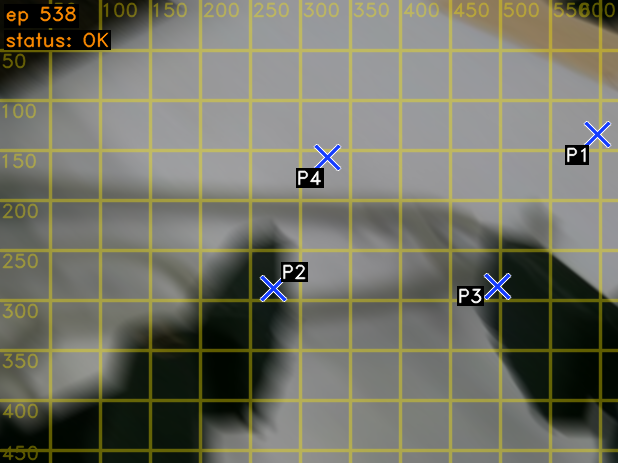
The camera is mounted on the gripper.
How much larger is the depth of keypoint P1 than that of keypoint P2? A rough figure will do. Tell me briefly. Keypoint P1 sits 0.16 meters further back.
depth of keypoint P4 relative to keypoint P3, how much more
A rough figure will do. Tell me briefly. 0.18 meters, approximately.
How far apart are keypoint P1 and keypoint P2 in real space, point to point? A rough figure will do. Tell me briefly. Just about 0.26 meters.
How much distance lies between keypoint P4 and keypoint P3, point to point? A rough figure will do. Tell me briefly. 0.19 meters or so.
